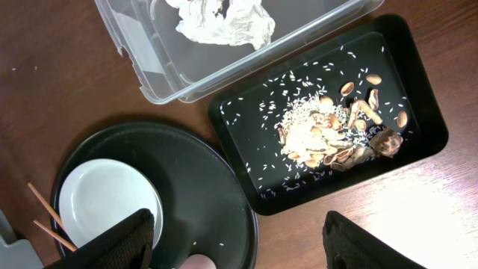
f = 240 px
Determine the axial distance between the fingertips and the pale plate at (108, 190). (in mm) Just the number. 263
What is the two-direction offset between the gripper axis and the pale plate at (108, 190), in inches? left by 8.7 / down by 7.5
